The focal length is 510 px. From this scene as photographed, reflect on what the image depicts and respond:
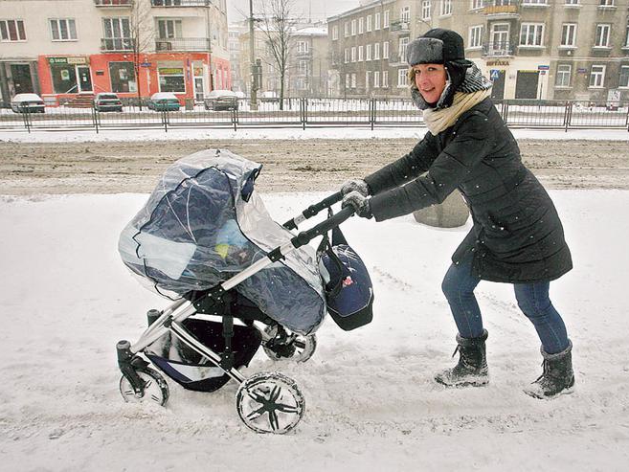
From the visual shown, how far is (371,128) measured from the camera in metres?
19.3

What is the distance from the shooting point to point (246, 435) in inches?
108

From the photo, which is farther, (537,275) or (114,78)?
(114,78)

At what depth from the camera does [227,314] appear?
269 cm

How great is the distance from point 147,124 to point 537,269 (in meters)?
19.8

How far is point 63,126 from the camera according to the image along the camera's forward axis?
20.4 meters

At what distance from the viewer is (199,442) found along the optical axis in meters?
2.68

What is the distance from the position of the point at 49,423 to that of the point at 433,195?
2.42 m

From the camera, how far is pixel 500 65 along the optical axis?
1626 inches

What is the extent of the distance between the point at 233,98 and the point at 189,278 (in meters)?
30.9

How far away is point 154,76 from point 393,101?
24810 millimetres

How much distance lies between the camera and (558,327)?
2.87m

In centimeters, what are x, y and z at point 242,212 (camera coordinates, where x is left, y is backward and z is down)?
(36, -257, -12)

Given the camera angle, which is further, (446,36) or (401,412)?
(401,412)

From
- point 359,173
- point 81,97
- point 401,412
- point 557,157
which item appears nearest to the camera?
point 401,412

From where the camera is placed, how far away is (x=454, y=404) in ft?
9.92

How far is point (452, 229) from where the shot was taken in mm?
6409

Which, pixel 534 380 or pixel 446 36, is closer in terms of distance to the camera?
pixel 446 36

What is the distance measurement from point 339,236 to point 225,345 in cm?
90

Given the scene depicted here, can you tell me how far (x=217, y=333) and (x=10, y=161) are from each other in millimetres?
11724

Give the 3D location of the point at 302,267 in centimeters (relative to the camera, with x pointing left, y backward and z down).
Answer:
(7, -274, 17)

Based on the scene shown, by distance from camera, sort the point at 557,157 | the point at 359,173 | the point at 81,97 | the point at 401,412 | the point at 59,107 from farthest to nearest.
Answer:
the point at 81,97 > the point at 59,107 > the point at 557,157 > the point at 359,173 > the point at 401,412

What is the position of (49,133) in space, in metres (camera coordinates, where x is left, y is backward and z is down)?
(9.59, -18.50, -3.70)
